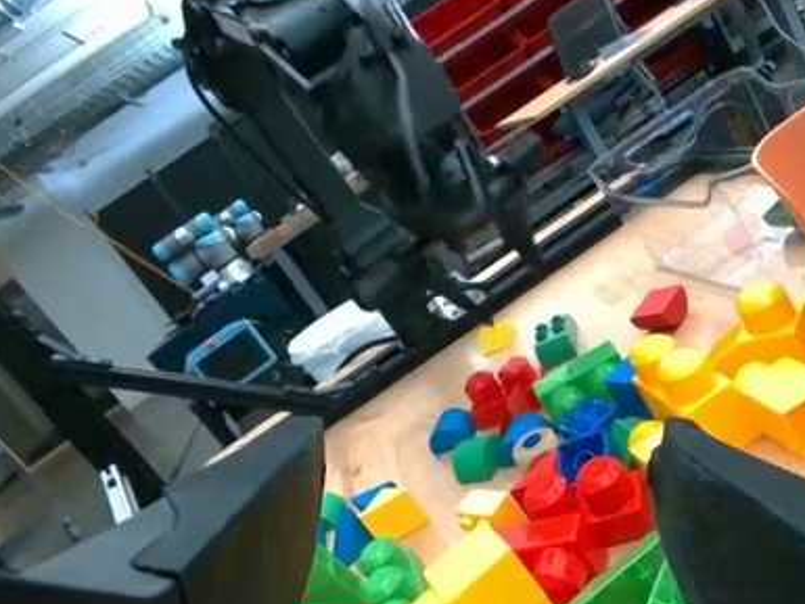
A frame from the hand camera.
Suppose the yellow one-stud block seen at (x=791, y=391) is rotated so it points at the blue block seen at (x=632, y=406). Does it then point right or left in the camera's view? left
Stitching this image onto the right end of a panorama, would the blue block seen at (x=632, y=406) sit nearer the stitch line than the far edge? no
If the image were mirrored left to right before planning, on which side, left or right, would the yellow one-stud block seen at (x=791, y=391) appear? left
